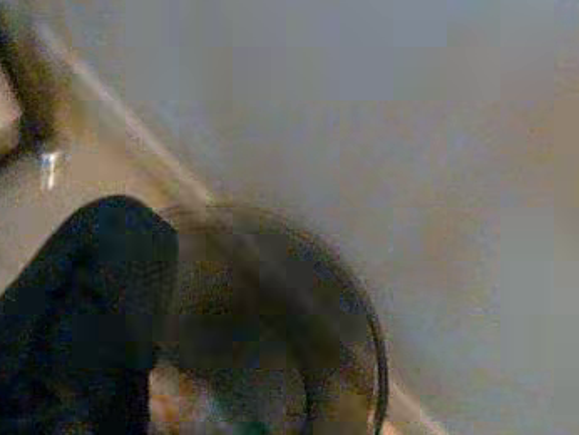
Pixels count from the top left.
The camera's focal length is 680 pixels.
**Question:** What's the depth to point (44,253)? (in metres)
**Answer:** 0.082 metres

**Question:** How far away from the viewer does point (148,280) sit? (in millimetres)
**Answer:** 90 millimetres

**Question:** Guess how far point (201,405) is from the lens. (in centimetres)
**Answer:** 70.0 centimetres

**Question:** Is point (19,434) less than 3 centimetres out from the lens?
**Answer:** No

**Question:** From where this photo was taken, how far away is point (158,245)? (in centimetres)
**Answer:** 9.7 centimetres

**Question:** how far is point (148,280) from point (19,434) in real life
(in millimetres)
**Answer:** 29 millimetres

